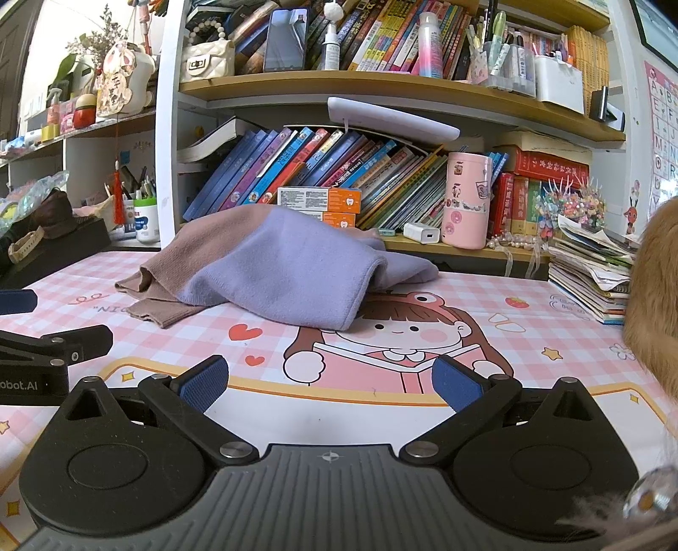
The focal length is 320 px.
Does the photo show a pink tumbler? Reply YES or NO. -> YES
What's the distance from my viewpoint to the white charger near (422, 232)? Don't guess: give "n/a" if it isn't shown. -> 50.5 cm
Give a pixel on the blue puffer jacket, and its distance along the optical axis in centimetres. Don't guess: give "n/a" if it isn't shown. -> n/a
